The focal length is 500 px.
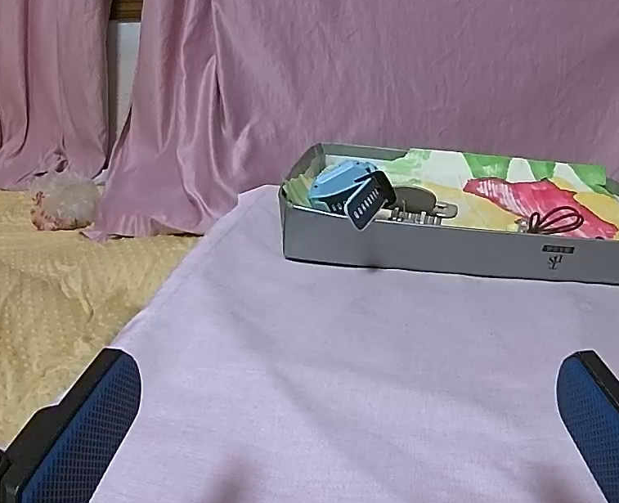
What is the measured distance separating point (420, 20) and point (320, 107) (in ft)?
1.030

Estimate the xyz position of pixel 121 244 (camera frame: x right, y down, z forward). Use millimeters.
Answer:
(-370, -8, 943)

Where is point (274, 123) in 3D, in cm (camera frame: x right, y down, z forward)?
(-8.0, -28.1, 108.6)

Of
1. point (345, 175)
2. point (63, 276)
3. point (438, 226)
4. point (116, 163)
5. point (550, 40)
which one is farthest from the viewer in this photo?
point (116, 163)

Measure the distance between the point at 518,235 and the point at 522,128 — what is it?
3.021ft

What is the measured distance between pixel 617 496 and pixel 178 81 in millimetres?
1153

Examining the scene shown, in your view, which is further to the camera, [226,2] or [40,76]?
[40,76]

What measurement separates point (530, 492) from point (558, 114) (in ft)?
3.715

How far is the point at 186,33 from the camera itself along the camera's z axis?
1056 millimetres

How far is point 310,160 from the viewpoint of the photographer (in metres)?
0.499

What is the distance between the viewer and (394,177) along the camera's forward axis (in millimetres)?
518

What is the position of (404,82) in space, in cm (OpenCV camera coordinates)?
(21.4, -38.6, 109.1)

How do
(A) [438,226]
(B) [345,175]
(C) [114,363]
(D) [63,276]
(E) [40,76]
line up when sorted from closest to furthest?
(C) [114,363] < (A) [438,226] < (B) [345,175] < (D) [63,276] < (E) [40,76]

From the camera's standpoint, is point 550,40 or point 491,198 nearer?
point 491,198

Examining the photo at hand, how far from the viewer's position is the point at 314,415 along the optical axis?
189mm

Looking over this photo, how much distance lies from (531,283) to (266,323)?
0.181 metres

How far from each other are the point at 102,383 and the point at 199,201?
89.4cm

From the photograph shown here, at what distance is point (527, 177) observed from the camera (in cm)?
51.6

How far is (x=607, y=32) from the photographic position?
98.3 centimetres

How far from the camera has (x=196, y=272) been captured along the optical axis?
0.293 meters

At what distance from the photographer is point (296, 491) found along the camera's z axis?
15.4 centimetres

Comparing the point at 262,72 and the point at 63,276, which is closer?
the point at 63,276

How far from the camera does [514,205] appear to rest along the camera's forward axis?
0.476 meters
